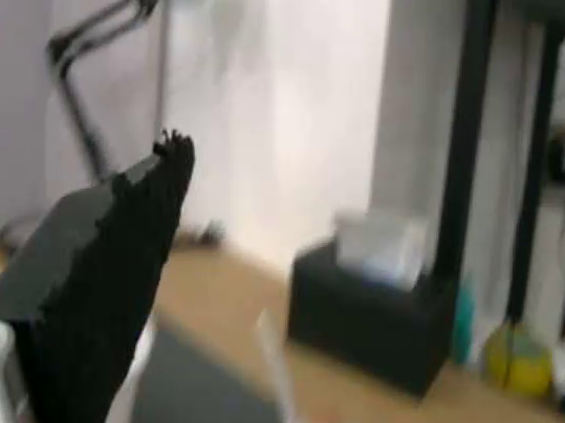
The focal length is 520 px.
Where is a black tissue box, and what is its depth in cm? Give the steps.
Pixel: (391, 331)
Edges: (291, 290), (450, 343)
Apparent span = √((450 - 291)² + (343 - 290)²) = 168 px
Real span ≈ 22.6 cm
Depth = focal length × real span / apparent span = 520 × 22.6 / 168 = 70.0 cm
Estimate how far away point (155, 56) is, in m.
1.083
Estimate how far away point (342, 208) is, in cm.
85.7
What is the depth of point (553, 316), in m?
1.769
